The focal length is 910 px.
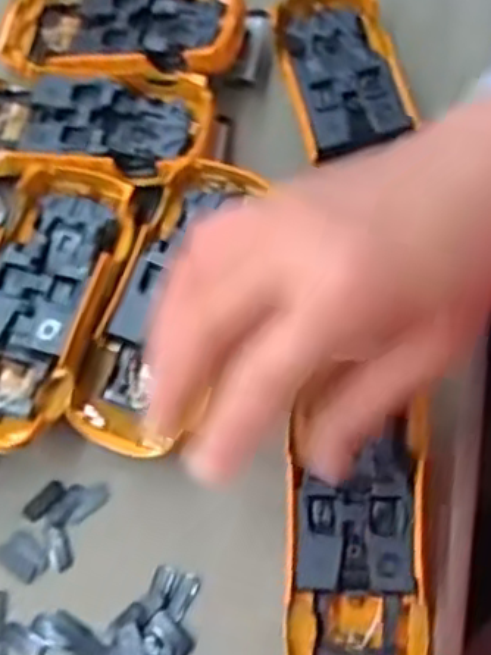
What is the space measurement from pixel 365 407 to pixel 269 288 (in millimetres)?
51

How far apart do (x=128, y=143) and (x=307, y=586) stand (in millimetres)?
213

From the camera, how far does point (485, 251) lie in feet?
0.905

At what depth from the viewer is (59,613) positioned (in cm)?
37.9

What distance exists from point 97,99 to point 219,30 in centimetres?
6.8

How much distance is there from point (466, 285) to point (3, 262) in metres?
0.211

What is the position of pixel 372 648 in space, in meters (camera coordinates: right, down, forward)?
(0.049, 0.122, 0.353)

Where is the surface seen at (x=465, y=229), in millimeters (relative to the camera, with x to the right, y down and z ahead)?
(69, -31, 277)

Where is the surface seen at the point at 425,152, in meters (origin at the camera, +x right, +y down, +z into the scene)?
(0.060, -0.059, 0.296)

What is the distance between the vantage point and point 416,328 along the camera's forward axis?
27.7 cm

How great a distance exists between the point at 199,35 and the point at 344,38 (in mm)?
71

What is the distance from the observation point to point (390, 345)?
27.9cm

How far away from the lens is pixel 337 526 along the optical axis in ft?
1.147

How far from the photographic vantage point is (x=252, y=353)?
27.4 centimetres

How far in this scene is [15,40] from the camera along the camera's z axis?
472mm

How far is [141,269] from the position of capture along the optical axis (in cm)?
39.2

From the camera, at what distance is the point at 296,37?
432 mm

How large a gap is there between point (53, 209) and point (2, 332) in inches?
2.54
